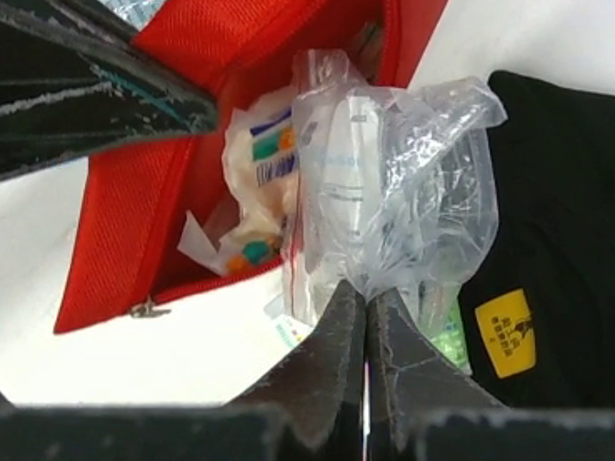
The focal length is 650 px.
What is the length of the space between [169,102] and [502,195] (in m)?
0.244

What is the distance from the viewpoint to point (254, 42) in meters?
0.179

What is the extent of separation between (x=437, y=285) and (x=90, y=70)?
0.113 m

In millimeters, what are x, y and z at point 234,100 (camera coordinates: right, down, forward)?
(-23, -42, 212)

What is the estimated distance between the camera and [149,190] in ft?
0.723

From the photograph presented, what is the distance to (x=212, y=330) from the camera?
1.450 ft

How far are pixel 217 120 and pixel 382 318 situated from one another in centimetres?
11.6

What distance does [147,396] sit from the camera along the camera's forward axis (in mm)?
447

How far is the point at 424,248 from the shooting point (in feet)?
0.463

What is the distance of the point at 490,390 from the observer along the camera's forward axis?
1.273 ft

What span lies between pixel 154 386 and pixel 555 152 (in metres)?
0.301

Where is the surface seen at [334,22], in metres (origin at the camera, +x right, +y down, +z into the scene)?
(0.008, -0.061, 0.188)

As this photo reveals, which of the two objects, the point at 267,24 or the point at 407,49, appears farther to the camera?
the point at 407,49

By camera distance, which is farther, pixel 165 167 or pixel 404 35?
pixel 165 167

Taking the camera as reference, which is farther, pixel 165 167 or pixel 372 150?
pixel 165 167

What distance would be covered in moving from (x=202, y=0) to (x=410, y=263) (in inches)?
3.56

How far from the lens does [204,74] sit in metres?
0.197

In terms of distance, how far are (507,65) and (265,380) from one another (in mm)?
382

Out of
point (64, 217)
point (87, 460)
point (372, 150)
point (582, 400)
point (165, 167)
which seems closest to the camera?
point (87, 460)

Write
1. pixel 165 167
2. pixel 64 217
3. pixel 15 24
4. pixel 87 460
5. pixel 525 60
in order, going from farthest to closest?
pixel 64 217
pixel 525 60
pixel 165 167
pixel 15 24
pixel 87 460

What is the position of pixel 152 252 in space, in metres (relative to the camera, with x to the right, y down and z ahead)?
(-0.052, 0.007, 0.230)

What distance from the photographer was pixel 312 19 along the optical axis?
17.6 cm

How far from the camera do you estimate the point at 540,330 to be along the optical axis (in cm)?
37.4
